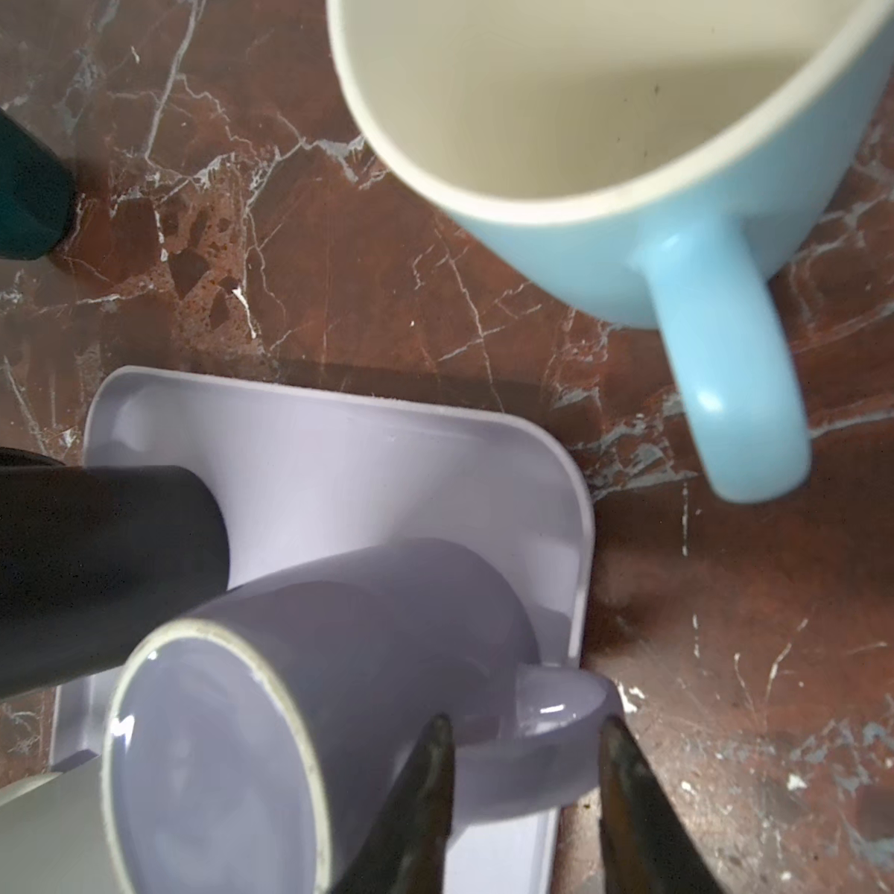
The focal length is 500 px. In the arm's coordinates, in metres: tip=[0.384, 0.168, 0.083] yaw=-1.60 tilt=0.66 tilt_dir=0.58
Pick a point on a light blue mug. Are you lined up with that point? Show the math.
Light blue mug: pixel (679, 162)
Where the gripper would land if it went straight down: (616, 635)
Gap right in the picture: about 0.034 m
Gap up in the picture: about 0.078 m
Picture right, in the arm's axes = (cos(yaw), sin(yaw)) = (cos(-1.60), sin(-1.60)) = (-0.029, -1.000)
Picture up, in the arm's axes = (-sin(yaw), cos(yaw)) = (1.000, -0.029)
Move = gap right * picture right + gap up * picture up = 0.034 * (-0.029, -1.000) + 0.078 * (1.000, -0.029) = (0.077, -0.036) m
New position = tip + move = (0.384, 0.168) + (0.077, -0.036) = (0.461, 0.132) m
Distance to move = sqrt(0.077^2 + (-0.036)^2) = 0.085 m
Lined up (within 0.02 m)? 0.085 >= 0.02, so no
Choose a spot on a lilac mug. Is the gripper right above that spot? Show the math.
Lilac mug: pixel (276, 699)
Where the gripper would land if it went straight down: (616, 635)
Gap right in the picture: about -0.045 m
Gap up in the picture: about 0.005 m, ignoring height (the point only appears below the landing spot because of the viewpoint)
Picture right, in the arm's axes = (cos(yaw), sin(yaw)) = (cos(-1.60), sin(-1.60)) = (-0.029, -1.000)
Picture up, in the arm's axes = (-sin(yaw), cos(yaw)) = (1.000, -0.029)
Move = gap right * picture right + gap up * picture up = -0.045 * (-0.029, -1.000) + 0.005 * (1.000, -0.029) = (0.006, 0.045) m
New position = tip + move = (0.384, 0.168) + (0.006, 0.045) = (0.390, 0.213) m
Distance to move = sqrt(0.006^2 + 0.045^2) = 0.045 m
Lined up (within 0.02 m)? 0.045 >= 0.02, so no
